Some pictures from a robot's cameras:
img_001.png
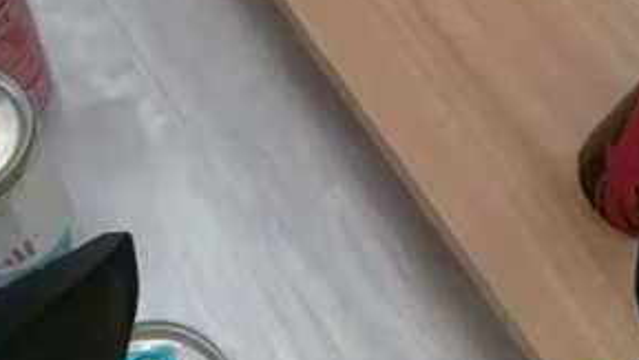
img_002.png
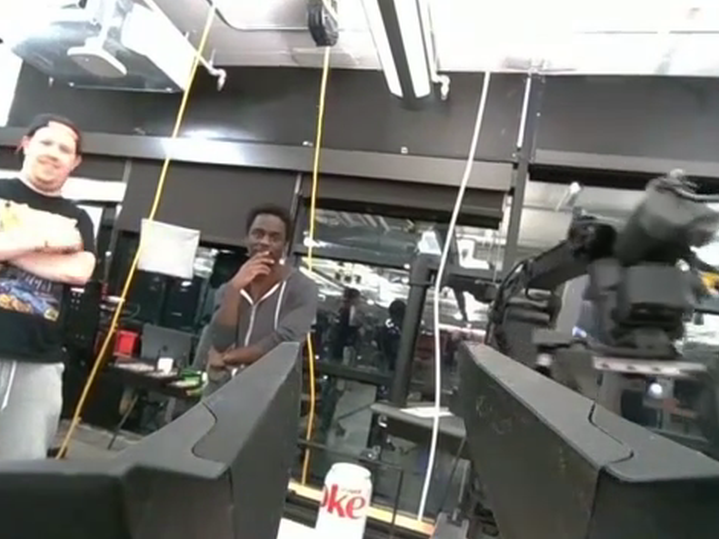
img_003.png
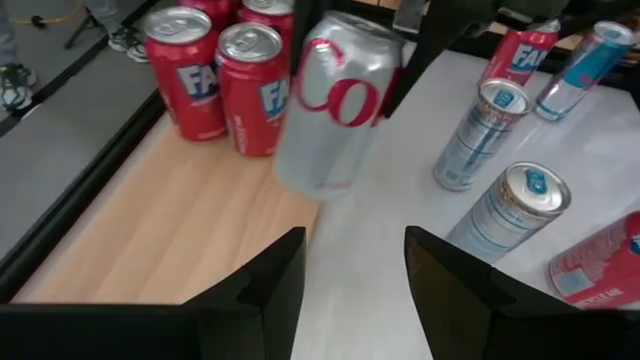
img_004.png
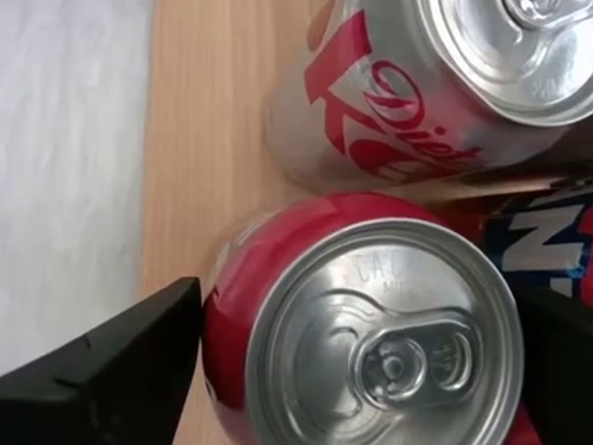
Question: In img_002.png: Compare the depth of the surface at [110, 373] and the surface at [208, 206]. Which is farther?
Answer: In terms of distance to the camera, between the surface at [110, 373] and the surface at [208, 206] the larger belongs to the surface at [208, 206].

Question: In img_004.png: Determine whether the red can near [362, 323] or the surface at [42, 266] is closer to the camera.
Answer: Looking at the red can near [362, 323] and the surface at [42, 266], what sits nearer the lens is the red can near [362, 323].

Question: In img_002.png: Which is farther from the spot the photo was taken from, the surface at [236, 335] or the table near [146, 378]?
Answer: Comparing how far the surface at [236, 335] and the table near [146, 378] are from the camera, the farther is the table near [146, 378].

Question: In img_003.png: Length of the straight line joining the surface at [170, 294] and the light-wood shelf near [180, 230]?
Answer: The direct distance between the surface at [170, 294] and the light-wood shelf near [180, 230] works out to 5.8 centimeters.

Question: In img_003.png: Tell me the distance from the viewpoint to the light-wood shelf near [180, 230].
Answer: The estimated depth of the light-wood shelf near [180, 230] from the camera is 29.7 centimeters.

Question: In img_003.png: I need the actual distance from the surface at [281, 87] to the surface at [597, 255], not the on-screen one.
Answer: In the real scene, the surface at [281, 87] and the surface at [597, 255] are separated by 32.1 centimeters, point to point.

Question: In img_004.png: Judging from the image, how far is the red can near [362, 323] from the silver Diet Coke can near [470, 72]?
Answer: Measured point to point, the red can near [362, 323] and the silver Diet Coke can near [470, 72] are 5.7 centimeters apart.

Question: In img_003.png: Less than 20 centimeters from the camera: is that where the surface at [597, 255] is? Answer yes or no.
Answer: no

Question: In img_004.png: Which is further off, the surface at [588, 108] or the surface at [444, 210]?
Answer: Looking at the surface at [588, 108] and the surface at [444, 210], the one further back is the surface at [444, 210].

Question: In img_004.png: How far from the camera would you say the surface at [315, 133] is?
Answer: The depth of the surface at [315, 133] is 14.4 centimeters.

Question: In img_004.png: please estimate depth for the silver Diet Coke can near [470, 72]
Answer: From where the picture was taken, the silver Diet Coke can near [470, 72] is about 9.4 centimeters away.

